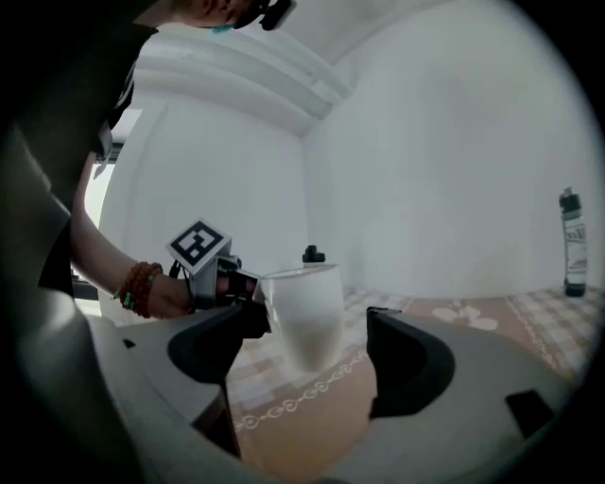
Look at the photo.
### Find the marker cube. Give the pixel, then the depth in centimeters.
(200, 249), 14.0 cm

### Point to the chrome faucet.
I'd need a view that shows the chrome faucet, and this one doesn't.

